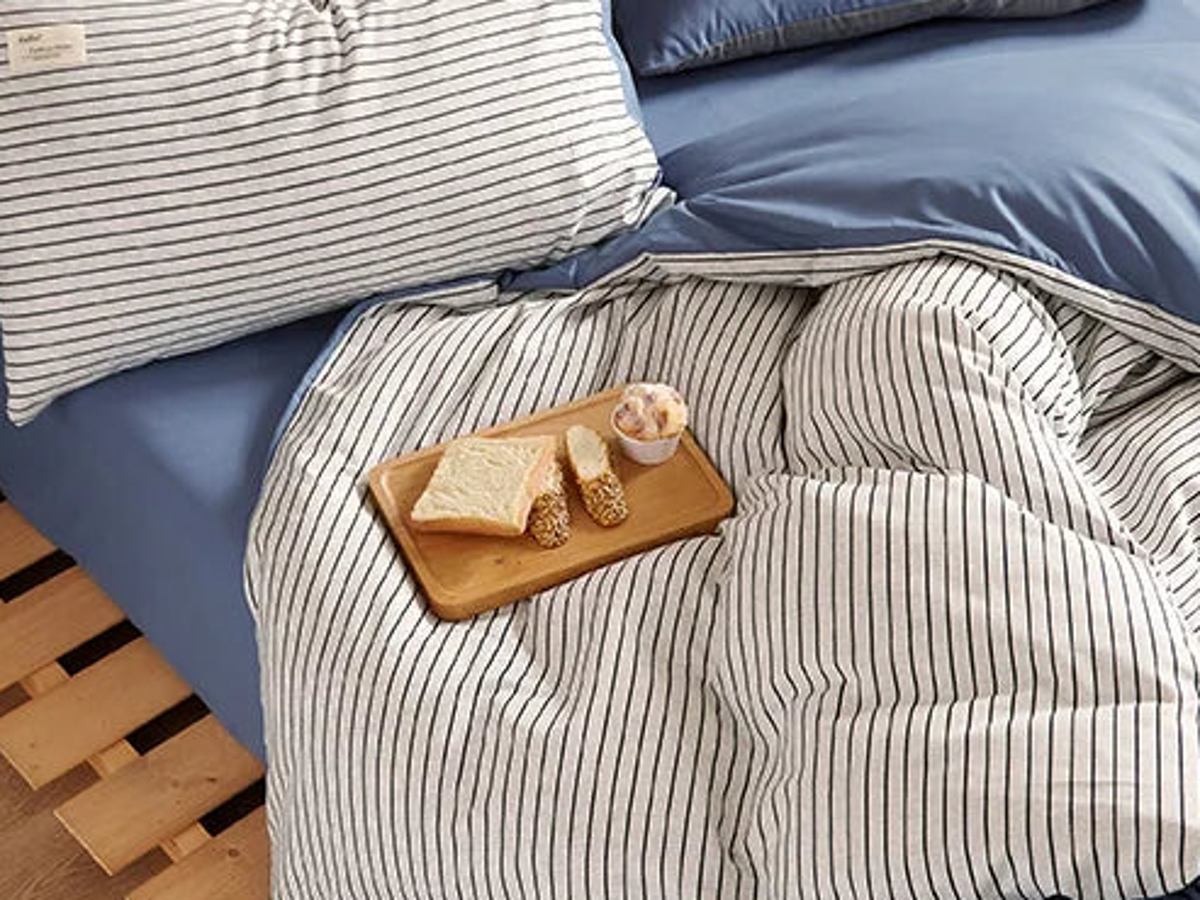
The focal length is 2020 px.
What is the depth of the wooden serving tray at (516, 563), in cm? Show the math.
Opposite edges: (396, 552), (702, 446)
True span: about 27.8 cm
Apparent span = sqrt((702 - 396)^2 + (552 - 446)^2) = 324 px
Distance from the camera = focal length * true span / apparent span = 2020 * 27.8 / 324 = 173.3 cm
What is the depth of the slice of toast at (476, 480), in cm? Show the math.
Opposite edges: (421, 490), (561, 490)
True span: about 11.9 cm
Apparent span = 561 - 421 = 140 px
Distance from the camera = focal length * true span / apparent span = 2020 * 11.9 / 140 = 171.7 cm
